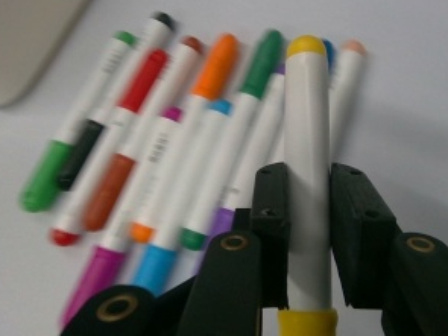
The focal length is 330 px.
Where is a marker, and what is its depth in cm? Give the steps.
Location: (41, 190)
Edge pixels: (30, 210), (127, 33)
Apparent span = √((127 − 30)² + (210 − 33)²) = 202 px
Actual span ≈ 13.5 cm
Distance from the camera = focal length × actual span ÷ apparent span = 330 × 13.5 ÷ 202 = 22.1 cm
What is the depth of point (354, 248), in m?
0.074
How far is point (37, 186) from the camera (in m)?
0.206
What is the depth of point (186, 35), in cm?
23.6
